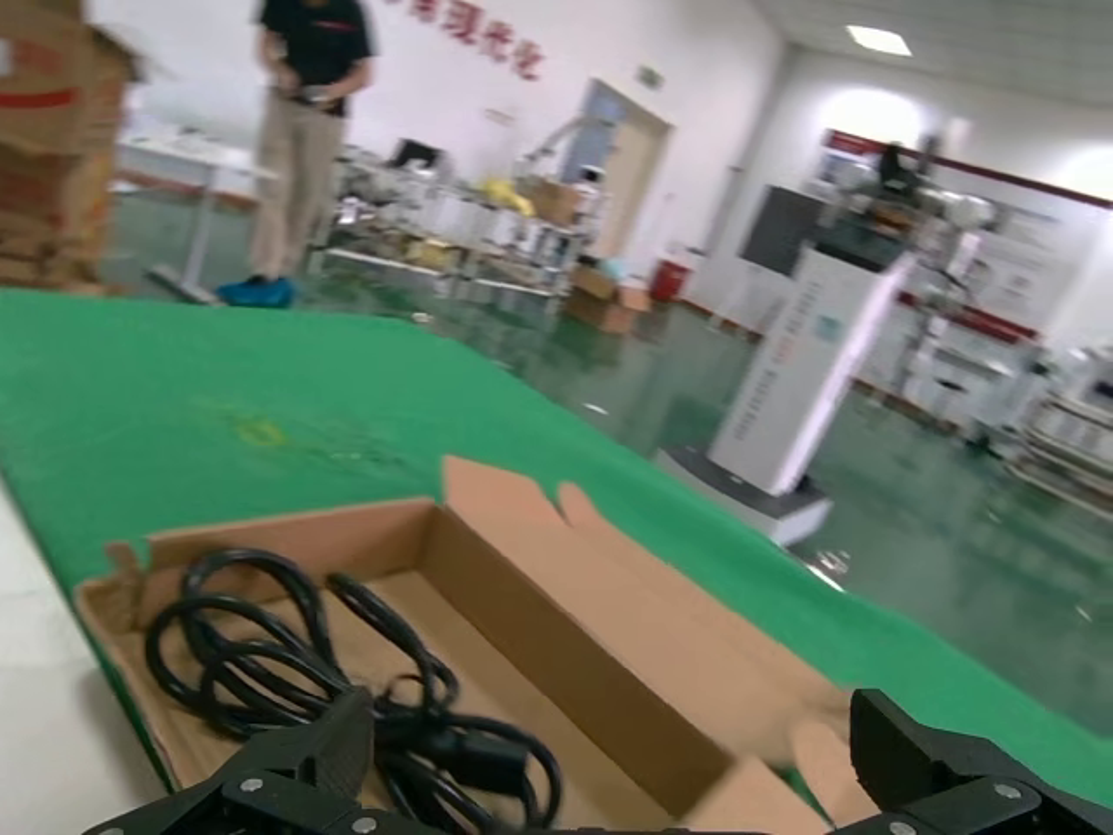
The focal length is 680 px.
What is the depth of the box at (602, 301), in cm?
574.6
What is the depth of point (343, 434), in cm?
60.2
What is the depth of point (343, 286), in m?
4.256
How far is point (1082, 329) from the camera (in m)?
5.426
